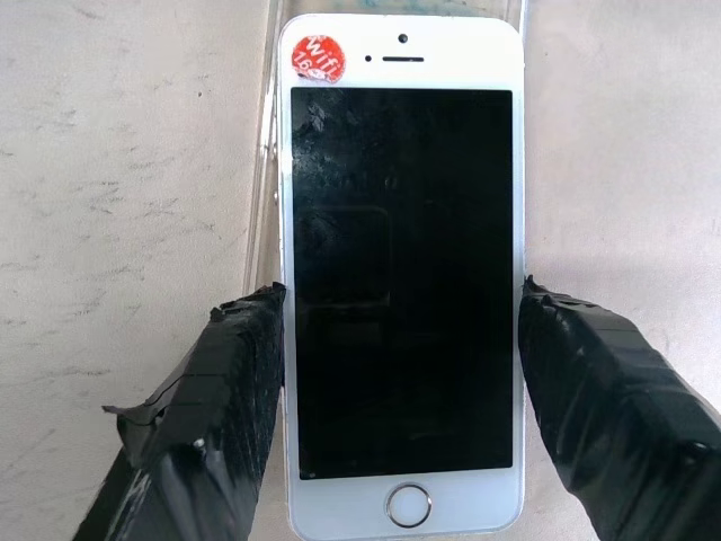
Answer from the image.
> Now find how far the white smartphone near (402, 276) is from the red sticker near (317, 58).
It comes to 5.0 centimeters.
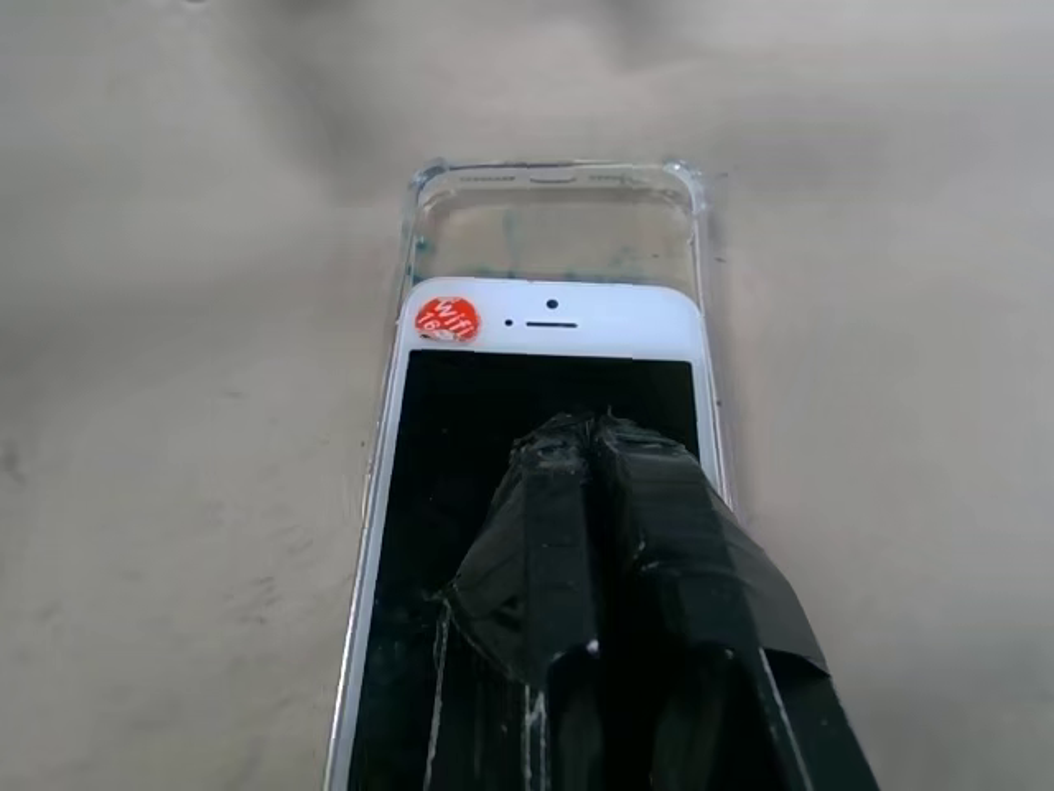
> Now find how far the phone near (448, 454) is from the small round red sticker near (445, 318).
It comes to 2.6 centimeters.
